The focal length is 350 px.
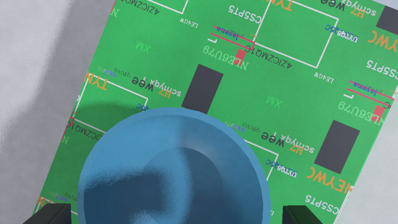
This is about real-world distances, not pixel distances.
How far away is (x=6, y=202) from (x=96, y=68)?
4.33 inches

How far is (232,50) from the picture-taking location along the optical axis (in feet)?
0.549

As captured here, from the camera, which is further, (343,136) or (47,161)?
(47,161)

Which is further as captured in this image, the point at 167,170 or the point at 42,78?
the point at 42,78

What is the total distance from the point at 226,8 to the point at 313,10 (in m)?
0.040

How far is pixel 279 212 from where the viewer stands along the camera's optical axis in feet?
0.552

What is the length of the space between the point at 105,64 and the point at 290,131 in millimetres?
94

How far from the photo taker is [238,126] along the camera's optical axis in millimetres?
168

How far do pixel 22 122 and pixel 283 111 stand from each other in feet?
0.501

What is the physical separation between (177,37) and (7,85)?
11.5 cm

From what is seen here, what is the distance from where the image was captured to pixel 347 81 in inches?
6.39

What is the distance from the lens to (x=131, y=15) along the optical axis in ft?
0.563

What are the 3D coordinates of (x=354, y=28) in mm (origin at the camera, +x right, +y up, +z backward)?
(70, 38, -161)

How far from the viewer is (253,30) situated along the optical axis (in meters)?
0.166

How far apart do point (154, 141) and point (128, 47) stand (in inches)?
1.88

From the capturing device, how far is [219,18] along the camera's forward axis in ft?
0.549

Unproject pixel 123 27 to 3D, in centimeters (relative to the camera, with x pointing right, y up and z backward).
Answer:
(-3.7, 4.1, -17.2)

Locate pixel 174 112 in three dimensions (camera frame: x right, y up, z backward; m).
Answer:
(-0.010, 0.000, -0.142)

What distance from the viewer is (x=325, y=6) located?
162 mm

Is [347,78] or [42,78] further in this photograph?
[42,78]

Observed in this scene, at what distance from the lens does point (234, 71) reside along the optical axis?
6.60 inches
